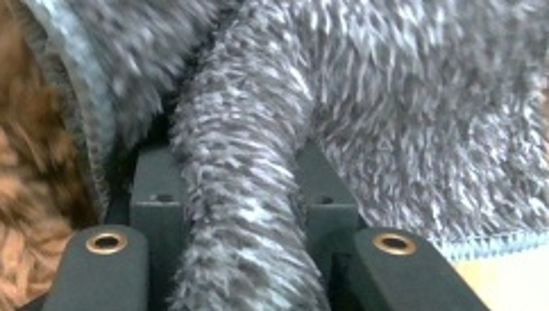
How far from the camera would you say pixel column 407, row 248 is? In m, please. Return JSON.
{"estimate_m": 0.076}
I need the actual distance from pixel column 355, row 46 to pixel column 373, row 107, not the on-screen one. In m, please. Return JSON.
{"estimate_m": 0.016}
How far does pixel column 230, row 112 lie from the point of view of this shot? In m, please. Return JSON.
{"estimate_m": 0.092}
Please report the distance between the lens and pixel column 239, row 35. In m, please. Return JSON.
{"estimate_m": 0.100}
